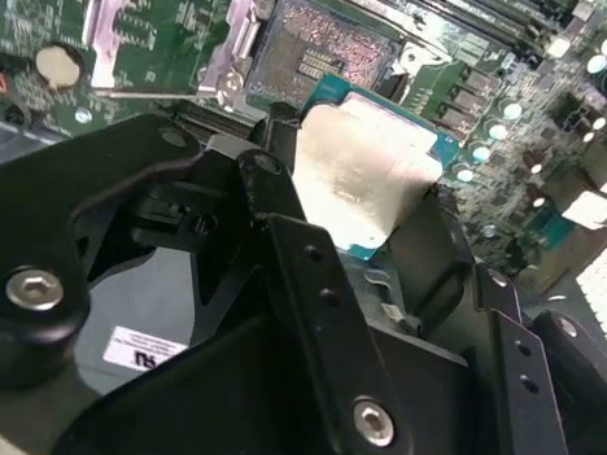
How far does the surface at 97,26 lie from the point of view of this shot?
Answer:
18.4 cm
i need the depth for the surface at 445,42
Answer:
22.8 cm
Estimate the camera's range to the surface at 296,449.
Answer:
6.4 cm
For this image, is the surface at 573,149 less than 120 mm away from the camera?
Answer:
No
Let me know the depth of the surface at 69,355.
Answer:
6.4 cm
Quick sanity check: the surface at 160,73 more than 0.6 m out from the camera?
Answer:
No
